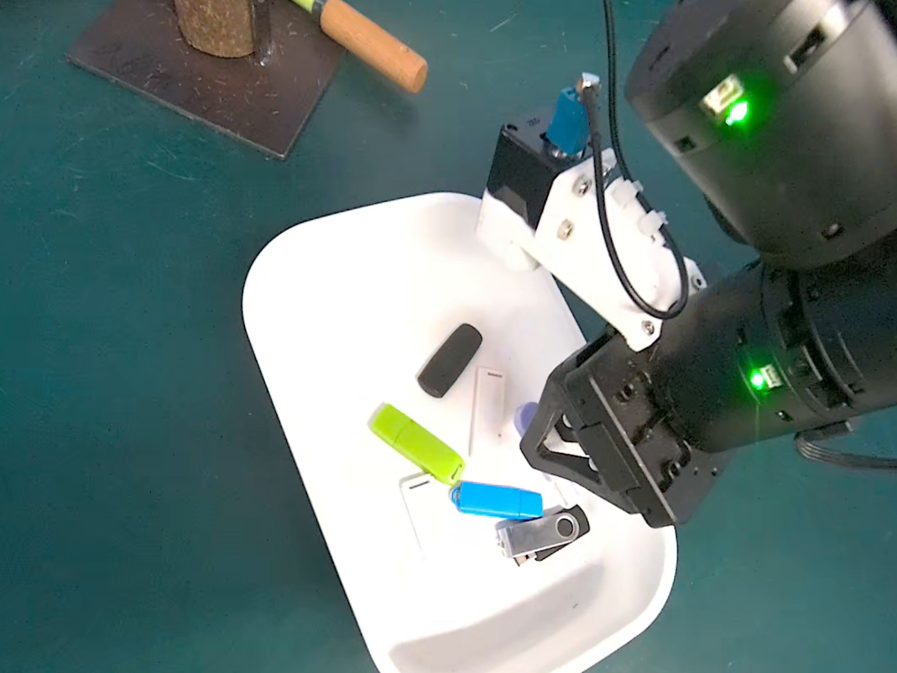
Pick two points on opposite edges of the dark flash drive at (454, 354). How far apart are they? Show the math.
Actual size ≈ 4.9 cm
Opposite edges: (425, 391), (476, 328)
Size in pixels = √((476 - 425)² + (391 - 328)²) = 81 px
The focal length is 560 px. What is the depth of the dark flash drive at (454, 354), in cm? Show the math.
Depth = focal length × actual size / size in pixels = 560 × 4.9 / 81 = 33.9 cm
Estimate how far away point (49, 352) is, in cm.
29.3
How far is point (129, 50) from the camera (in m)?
0.356
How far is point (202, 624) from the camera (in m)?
0.273
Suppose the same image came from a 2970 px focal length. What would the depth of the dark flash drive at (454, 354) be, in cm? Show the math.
Depth = focal length × actual size / size in pixels = 2970 × 4.9 / 81 = 179.7 cm
